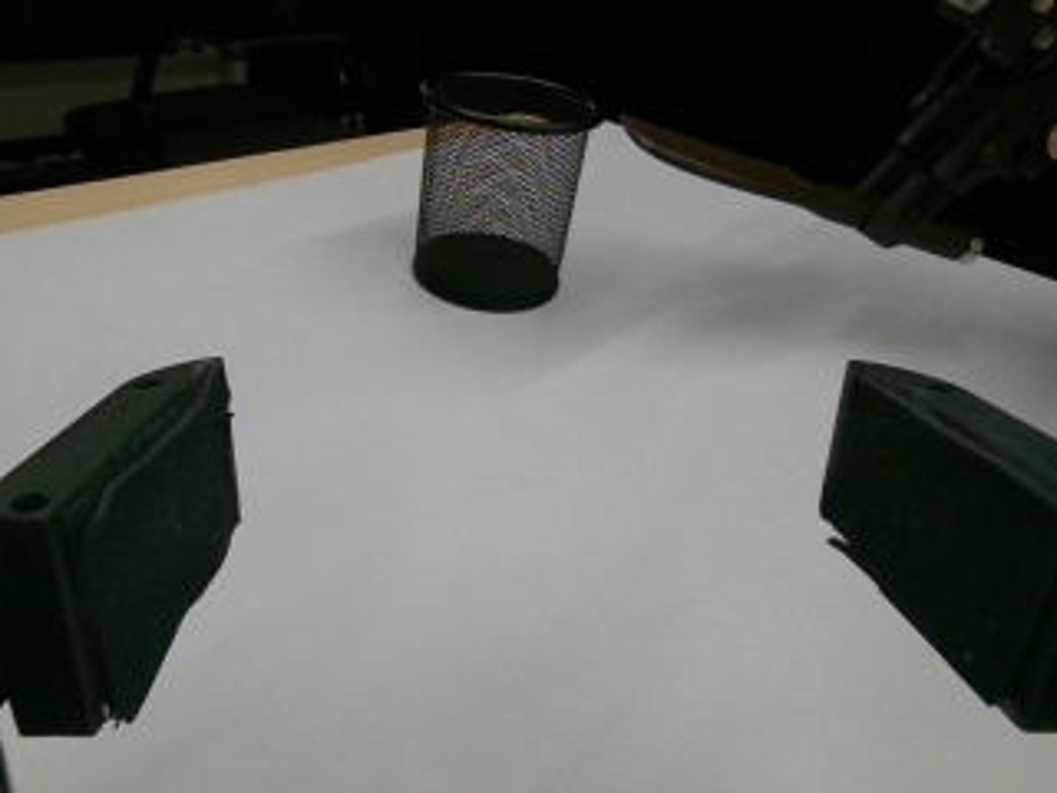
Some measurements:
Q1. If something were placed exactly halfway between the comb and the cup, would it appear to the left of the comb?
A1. Yes

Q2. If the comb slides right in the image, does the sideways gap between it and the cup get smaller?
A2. No

